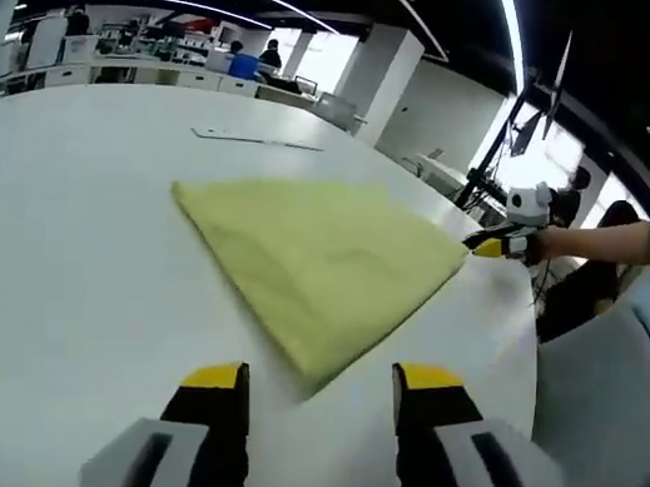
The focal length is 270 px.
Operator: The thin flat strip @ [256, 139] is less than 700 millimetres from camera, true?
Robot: yes
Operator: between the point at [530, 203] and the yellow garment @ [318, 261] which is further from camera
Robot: Looks like the point at [530, 203].
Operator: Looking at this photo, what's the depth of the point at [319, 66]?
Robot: Looks like 503.5 centimetres.
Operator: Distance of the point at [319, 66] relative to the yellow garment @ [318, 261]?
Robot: Looks like 628.2 centimetres.
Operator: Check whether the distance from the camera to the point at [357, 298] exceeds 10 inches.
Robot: no
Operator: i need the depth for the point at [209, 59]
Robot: I'd estimate 214.1 centimetres.
